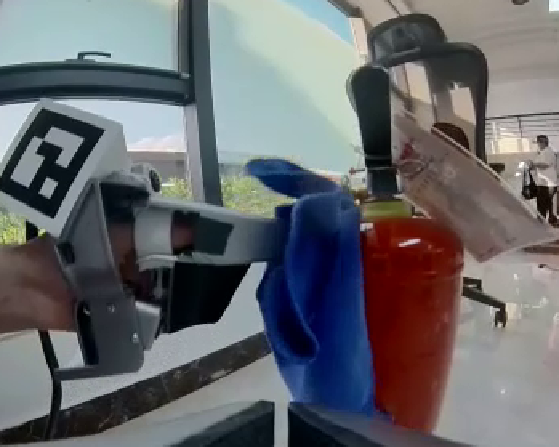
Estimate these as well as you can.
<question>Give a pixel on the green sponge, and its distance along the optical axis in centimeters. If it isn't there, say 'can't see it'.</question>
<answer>can't see it</answer>
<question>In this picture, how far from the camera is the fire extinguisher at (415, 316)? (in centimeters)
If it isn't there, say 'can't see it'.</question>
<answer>Somewhere near 14.7 centimeters.</answer>
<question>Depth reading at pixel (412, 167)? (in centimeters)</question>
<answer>17.4 centimeters or so.</answer>
